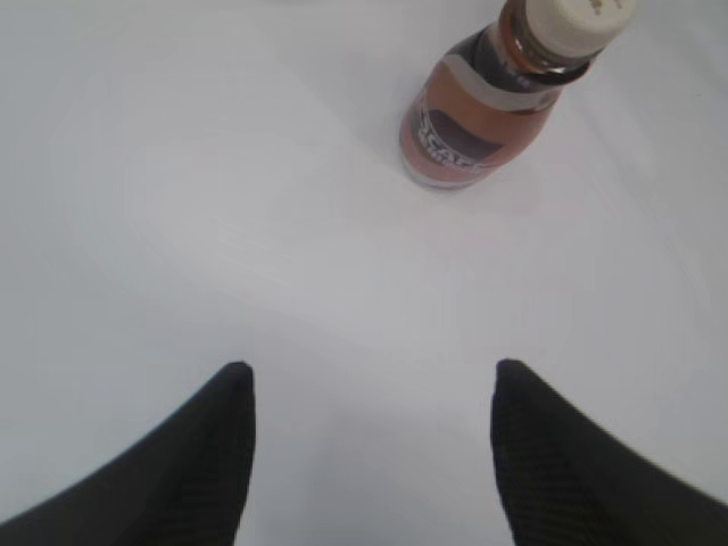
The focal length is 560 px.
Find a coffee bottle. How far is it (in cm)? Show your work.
Pixel: (489, 102)
Edges: (465, 40), (551, 110)
Apparent size = √((551 - 465)² + (110 - 40)²) = 111 px
Physical size ≈ 4.4 cm
Distance from the camera = focal length × physical size / apparent size = 560 × 4.4 / 111 = 22.2 cm
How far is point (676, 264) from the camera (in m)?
0.34
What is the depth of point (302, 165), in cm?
31.0
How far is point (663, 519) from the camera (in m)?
0.07
